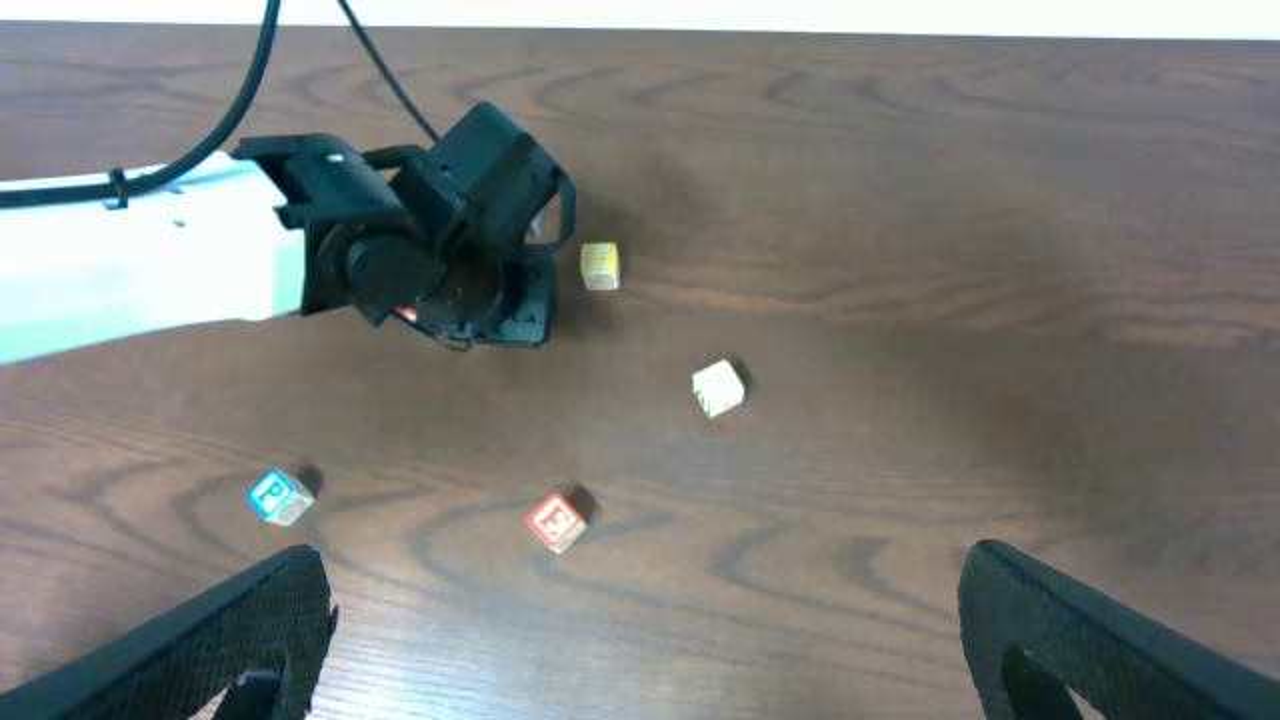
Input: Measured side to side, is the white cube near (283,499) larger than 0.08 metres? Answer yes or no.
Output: no
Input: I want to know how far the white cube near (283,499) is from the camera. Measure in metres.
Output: approximately 0.499 metres
